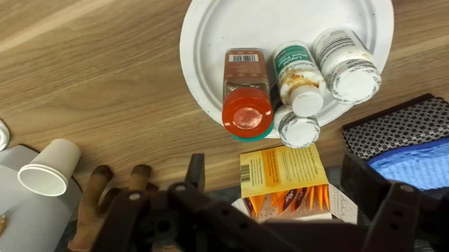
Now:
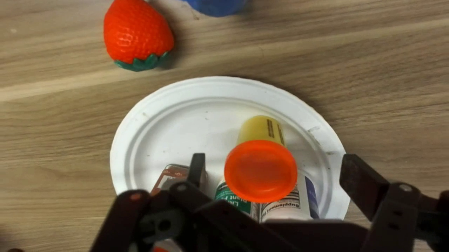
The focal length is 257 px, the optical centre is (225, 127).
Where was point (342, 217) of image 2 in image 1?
[384, 62]
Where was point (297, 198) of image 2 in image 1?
[351, 40]
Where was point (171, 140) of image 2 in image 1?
[229, 24]
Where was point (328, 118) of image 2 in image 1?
out of view
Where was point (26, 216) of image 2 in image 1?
[107, 132]
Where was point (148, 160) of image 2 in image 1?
[210, 50]
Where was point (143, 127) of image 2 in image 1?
[207, 11]
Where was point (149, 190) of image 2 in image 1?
[213, 79]
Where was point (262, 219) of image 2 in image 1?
[323, 64]
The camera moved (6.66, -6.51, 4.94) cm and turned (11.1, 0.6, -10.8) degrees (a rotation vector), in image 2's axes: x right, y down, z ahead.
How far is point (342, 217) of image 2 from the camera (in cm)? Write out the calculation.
In image 1: (384, 62)
Lens distortion: small
Corrected for the turn = (384, 62) rotated by (-11.1, -0.6, 10.8) degrees = (382, 143)
Shift in y = 143 - 217 = -74 px
Pixels from centre = 143 - 127 = 16 px
Depth = (focal length * move down - pixels from centre * move ahead) / shift = (257 * (-6.51) - 16 * 4.94) / (-74) = (-1673.07 - 79.04) / (-74) = -1752.11 / (-74) = 23.7 cm
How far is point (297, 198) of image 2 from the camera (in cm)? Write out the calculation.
In image 1: (351, 40)
Lens distortion: small
Corrected for the turn = (351, 40) rotated by (-11.1, -0.6, 10.8) degrees = (352, 116)
Shift in y = 116 - 198 = -82 px
Pixels from centre = 116 - 127 = -11 px
Depth = (focal length * move down - pixels from centre * move ahead) / shift = (257 * (-6.51) - (-11) * 4.94) / (-82) = (-1673.07 - (-54.34)) / (-82) = -1618.73 / (-82) = 19.7 cm
